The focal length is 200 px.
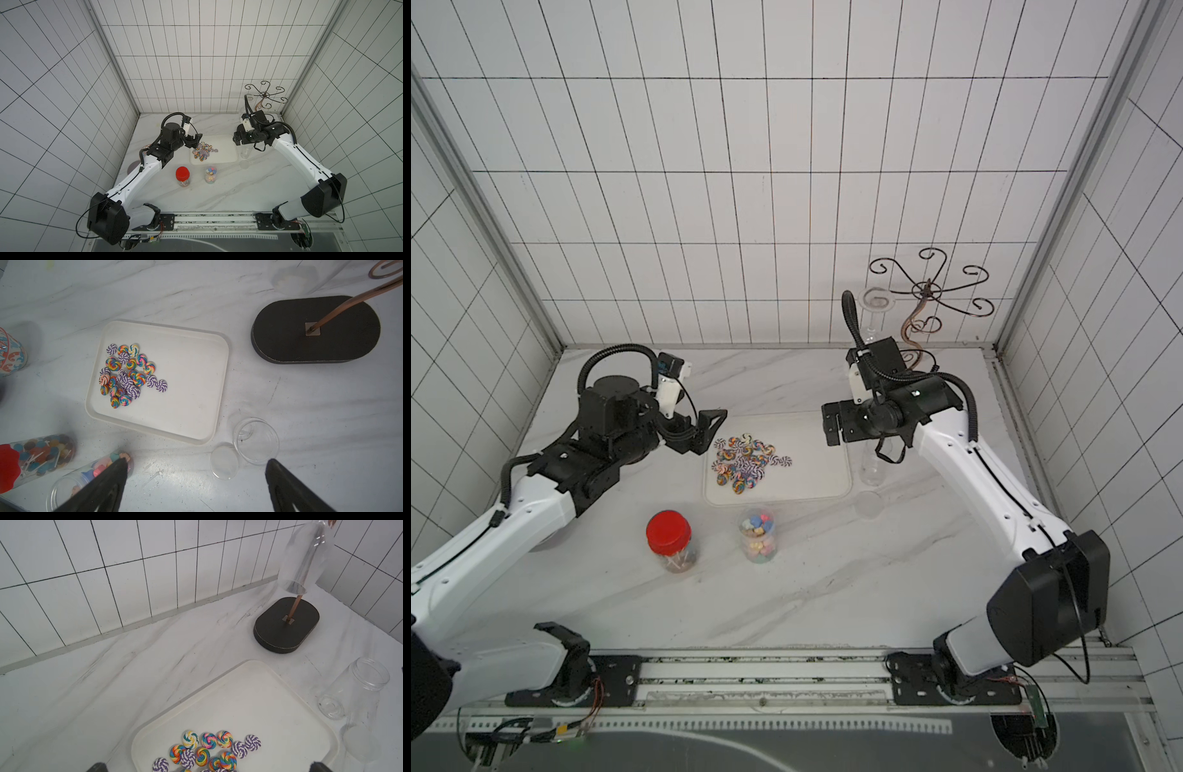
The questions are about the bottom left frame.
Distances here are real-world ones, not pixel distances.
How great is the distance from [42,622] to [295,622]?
1.821ft

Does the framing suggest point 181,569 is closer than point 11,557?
No

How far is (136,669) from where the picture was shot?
0.412 m

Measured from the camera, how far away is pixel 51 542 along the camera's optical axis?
0.341 meters

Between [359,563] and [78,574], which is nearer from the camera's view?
[78,574]

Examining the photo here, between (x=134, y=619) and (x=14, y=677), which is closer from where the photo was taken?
(x=14, y=677)

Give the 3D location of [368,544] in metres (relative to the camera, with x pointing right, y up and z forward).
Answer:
(0.483, 0.275, 0.597)

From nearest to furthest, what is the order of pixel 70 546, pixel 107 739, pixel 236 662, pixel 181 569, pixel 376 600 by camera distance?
1. pixel 107 739
2. pixel 70 546
3. pixel 236 662
4. pixel 181 569
5. pixel 376 600

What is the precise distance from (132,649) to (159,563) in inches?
7.37

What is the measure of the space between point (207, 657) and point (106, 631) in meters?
0.246

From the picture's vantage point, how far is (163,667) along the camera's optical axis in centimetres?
42.0

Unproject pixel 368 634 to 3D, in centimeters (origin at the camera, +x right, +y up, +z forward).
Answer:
(44.2, 2.7, 53.8)

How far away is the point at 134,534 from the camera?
1.318ft

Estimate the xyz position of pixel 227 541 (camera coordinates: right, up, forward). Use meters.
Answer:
(0.067, 0.245, 0.528)

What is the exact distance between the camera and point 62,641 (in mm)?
445

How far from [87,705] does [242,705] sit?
27.9 centimetres

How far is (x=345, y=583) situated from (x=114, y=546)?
69.7 cm

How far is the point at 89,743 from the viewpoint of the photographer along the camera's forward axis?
32.0 centimetres

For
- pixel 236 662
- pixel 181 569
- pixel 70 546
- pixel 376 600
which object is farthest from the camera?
pixel 376 600

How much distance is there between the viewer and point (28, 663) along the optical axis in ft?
1.327

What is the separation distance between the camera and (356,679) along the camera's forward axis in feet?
1.031

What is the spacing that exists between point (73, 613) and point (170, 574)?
22.4cm

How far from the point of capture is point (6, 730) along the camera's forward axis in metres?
0.322
